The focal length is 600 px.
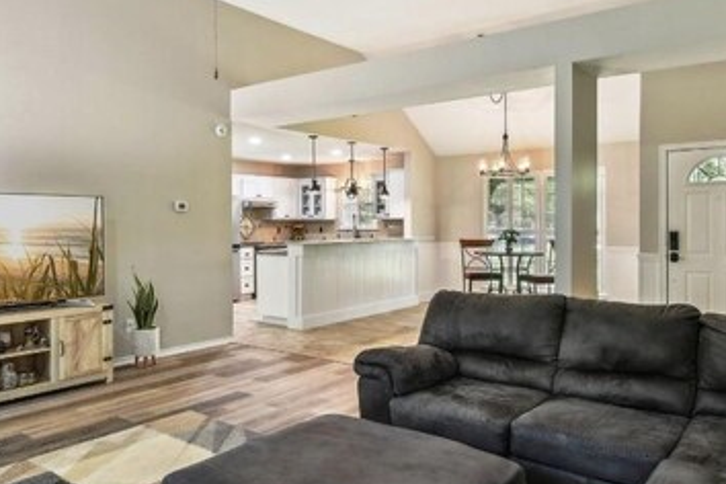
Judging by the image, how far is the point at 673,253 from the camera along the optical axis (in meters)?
5.88

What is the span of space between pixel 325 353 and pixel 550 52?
11.0 feet

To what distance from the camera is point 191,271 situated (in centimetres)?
587

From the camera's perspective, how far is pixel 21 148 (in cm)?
455

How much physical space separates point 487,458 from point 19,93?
4.37 m

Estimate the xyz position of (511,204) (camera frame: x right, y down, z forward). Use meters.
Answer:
(2.36, -0.63, 9.88)

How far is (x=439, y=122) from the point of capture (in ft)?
30.9

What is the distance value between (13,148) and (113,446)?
2548mm

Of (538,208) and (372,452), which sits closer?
(372,452)

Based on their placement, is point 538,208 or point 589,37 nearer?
point 589,37

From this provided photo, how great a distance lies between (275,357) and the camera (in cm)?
566

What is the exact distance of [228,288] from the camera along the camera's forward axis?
20.5ft

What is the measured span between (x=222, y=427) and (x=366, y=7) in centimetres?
470

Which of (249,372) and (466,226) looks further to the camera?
(466,226)

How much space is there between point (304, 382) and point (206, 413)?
101cm

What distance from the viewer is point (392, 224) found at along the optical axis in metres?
10.7

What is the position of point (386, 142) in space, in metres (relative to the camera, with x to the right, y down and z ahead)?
(0.33, -1.51, 9.07)

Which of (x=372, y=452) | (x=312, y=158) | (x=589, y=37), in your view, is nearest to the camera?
(x=372, y=452)

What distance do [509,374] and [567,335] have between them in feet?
1.17

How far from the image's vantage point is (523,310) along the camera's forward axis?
334cm

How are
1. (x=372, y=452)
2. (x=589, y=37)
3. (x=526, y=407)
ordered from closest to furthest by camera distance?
(x=372, y=452), (x=526, y=407), (x=589, y=37)

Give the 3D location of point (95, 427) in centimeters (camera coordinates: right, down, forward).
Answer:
(-170, 117, 372)

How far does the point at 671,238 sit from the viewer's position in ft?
19.3
